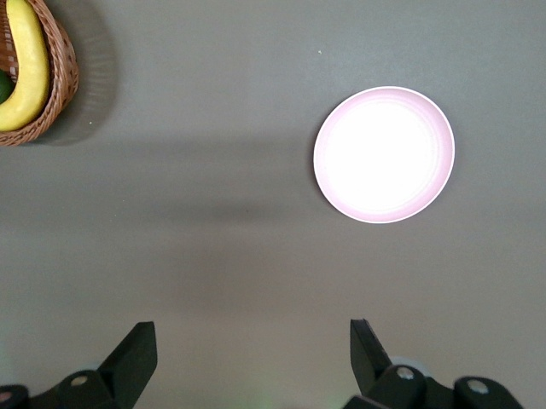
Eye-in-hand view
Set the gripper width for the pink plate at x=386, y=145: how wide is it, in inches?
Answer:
7.8 in
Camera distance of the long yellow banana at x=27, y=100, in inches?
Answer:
18.3 in
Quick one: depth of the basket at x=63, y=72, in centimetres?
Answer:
43.9 cm
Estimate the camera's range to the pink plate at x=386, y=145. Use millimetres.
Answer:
479 mm
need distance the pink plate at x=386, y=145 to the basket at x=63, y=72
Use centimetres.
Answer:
45.7 cm
